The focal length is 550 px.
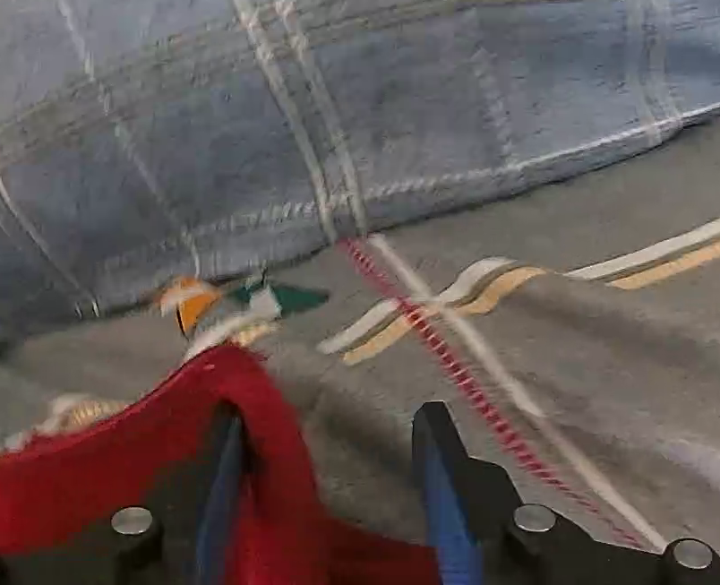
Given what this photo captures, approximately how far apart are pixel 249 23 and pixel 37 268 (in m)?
0.164

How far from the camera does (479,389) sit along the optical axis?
15.7cm

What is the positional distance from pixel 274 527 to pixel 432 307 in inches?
3.96

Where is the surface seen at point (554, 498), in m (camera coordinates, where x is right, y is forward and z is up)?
(0.048, 0.122, -0.051)

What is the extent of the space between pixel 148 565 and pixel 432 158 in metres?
0.192

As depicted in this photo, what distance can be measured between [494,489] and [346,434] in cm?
7.4

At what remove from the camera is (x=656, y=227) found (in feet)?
0.596

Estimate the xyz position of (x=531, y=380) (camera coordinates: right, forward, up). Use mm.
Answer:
(50, 153, -26)

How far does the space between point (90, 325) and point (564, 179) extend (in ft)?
0.746

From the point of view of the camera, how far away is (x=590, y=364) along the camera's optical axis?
14.9 cm

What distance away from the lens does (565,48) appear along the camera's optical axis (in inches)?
7.79

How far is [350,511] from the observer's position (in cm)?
13.9

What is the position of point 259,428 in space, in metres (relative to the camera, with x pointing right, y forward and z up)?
(-0.021, 0.114, -0.029)

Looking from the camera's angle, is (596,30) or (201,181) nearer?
(596,30)

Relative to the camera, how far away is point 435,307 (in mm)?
186

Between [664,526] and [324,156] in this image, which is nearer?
[664,526]

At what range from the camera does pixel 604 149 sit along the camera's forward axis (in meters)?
0.218

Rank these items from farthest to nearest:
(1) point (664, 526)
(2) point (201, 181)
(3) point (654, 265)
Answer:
(2) point (201, 181), (3) point (654, 265), (1) point (664, 526)

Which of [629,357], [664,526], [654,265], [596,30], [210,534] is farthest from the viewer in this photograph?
[596,30]

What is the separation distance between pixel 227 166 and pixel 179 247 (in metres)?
0.050

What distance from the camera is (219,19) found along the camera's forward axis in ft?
0.629

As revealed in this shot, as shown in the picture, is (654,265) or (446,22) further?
(446,22)

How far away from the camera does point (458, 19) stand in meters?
0.193
